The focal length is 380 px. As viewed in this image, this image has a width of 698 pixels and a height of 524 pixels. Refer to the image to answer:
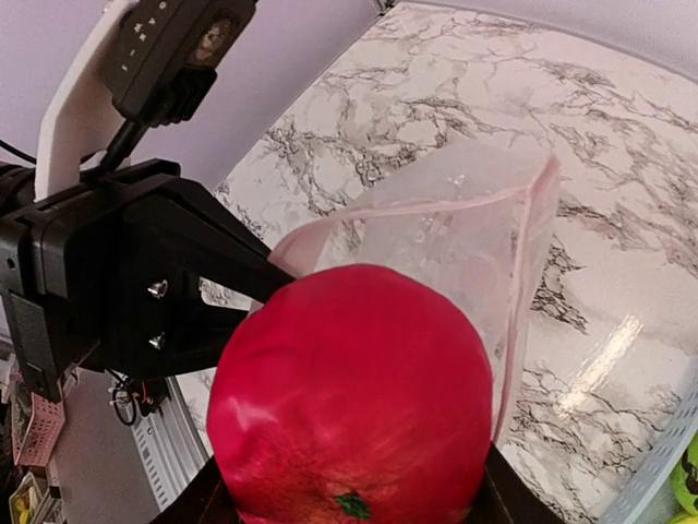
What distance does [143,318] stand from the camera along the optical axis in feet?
0.370

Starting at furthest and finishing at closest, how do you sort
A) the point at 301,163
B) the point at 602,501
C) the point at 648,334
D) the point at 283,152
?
1. the point at 283,152
2. the point at 301,163
3. the point at 648,334
4. the point at 602,501

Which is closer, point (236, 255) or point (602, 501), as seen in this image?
point (236, 255)

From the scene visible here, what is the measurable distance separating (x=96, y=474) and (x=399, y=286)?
0.730 metres

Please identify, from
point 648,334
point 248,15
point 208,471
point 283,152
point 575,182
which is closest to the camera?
point 208,471

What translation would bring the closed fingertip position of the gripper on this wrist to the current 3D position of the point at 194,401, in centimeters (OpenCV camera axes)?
(-19.1, 13.3, 35.1)

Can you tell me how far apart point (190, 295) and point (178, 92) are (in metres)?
0.077

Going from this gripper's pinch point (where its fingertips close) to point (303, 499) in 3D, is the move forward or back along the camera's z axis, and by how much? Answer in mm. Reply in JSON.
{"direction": "back", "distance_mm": 35}

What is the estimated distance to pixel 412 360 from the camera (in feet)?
0.215

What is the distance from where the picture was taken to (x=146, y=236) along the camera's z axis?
102mm

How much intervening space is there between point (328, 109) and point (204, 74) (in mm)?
463

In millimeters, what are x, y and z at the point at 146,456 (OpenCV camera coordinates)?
(-285, 290, 452)

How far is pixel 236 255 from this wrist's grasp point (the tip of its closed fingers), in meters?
0.066

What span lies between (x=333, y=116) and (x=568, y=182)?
1.128 ft

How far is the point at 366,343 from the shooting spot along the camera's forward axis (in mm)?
66

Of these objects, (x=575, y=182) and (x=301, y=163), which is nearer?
(x=575, y=182)

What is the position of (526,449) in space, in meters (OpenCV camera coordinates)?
(0.146, 0.148, 0.244)

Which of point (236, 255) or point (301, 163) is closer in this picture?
point (236, 255)

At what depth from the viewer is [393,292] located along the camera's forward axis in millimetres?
76

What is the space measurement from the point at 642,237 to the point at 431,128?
10.48 inches

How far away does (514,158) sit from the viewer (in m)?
0.349

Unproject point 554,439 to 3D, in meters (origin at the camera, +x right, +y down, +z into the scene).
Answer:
(0.166, 0.139, 0.236)

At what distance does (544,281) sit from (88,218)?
31.9 centimetres

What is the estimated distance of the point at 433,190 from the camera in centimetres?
38.4

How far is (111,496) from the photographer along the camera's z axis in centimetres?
46.1

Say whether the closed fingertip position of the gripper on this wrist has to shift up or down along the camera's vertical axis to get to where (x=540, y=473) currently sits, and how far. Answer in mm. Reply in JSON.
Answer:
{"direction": "down", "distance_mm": 113}

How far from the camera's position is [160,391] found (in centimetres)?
47.9
